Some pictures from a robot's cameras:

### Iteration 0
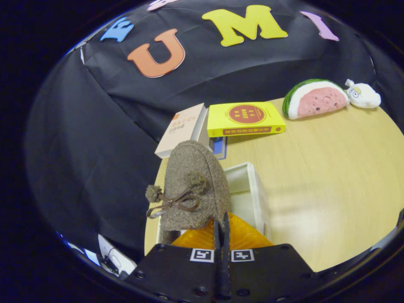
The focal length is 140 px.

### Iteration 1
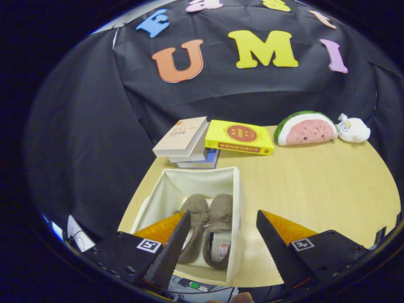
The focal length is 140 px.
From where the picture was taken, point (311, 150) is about 43.3 cm away.
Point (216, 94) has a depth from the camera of 72.1 cm.
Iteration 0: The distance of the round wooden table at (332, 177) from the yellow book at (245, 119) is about 35.3 cm.
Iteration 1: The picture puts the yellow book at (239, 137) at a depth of 51.5 cm.
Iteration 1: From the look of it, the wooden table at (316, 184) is 29.7 cm from the camera.
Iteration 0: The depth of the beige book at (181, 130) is 52.8 cm.
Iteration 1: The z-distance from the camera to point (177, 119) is 89.6 cm.
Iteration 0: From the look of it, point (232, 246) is 7.3 cm from the camera.
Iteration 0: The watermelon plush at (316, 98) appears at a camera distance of 30.6 cm.
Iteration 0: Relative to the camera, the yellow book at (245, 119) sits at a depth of 43.8 cm.
